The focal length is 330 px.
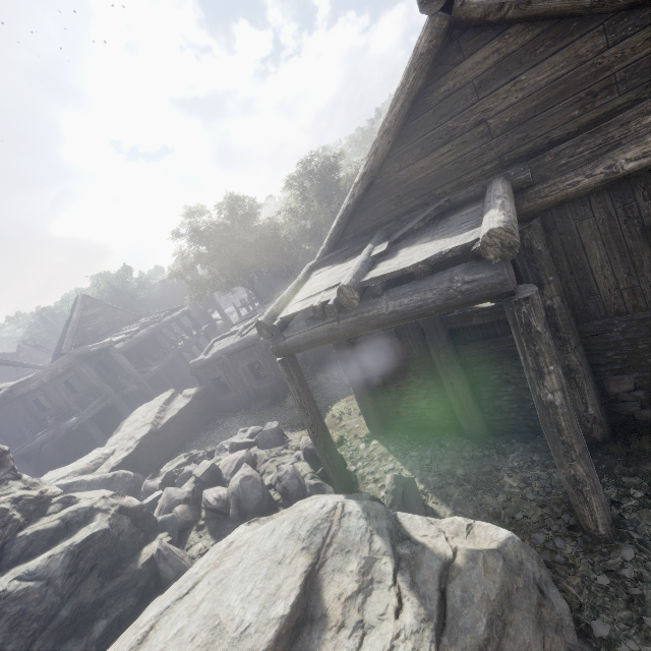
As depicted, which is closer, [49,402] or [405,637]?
[405,637]

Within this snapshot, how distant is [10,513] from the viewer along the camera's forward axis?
6035mm

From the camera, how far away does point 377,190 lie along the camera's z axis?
650 cm

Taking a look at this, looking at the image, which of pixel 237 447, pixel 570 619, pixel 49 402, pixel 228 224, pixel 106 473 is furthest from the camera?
pixel 228 224

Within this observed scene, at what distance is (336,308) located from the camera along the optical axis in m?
5.42

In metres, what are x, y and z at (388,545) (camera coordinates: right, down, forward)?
(0.85, 3.00, 4.43)

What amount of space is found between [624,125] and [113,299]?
4103cm

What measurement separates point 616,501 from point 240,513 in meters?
6.95

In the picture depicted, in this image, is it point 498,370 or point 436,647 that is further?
point 498,370

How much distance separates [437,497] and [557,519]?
1.98 meters

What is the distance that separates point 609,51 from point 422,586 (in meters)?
7.15

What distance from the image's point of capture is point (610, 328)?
5406 mm

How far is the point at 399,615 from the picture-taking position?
374 cm

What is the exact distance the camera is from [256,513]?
718 cm

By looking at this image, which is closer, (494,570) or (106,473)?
(494,570)

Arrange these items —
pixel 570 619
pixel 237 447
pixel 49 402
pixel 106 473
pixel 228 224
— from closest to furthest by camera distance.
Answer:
pixel 570 619
pixel 237 447
pixel 106 473
pixel 49 402
pixel 228 224

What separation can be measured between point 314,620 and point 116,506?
546cm

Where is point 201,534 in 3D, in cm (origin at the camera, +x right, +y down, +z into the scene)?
(-279, 472, 735)

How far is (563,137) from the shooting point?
4859 mm

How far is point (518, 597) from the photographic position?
3.83 metres

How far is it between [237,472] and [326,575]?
4482 mm

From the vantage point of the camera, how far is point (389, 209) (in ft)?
21.7

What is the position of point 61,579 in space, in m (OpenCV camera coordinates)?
(-4.52, 4.34, 5.57)
